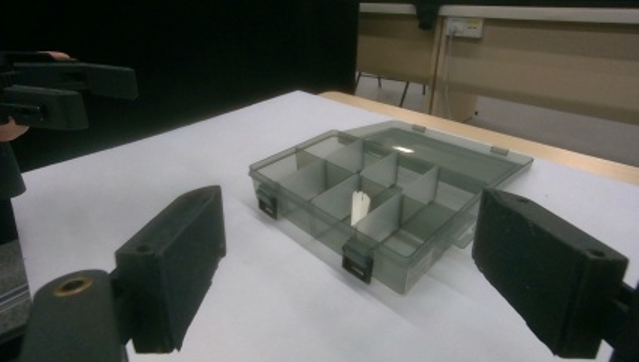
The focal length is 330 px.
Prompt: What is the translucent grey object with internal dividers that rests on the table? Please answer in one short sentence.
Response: It is a plastic storage box with compartments.

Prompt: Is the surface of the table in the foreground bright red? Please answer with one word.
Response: No

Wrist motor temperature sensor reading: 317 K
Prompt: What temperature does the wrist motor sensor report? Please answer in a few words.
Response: 317 K

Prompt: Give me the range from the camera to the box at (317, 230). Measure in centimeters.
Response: 28.8

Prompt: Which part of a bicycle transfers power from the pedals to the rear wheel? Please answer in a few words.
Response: The chain

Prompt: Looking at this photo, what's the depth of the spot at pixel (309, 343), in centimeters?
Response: 21.5

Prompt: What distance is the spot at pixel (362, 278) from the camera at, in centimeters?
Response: 24.9

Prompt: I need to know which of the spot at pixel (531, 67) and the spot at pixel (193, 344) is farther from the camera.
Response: spot at pixel (531, 67)

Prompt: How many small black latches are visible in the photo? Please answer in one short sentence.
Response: There are two small black latches visible.

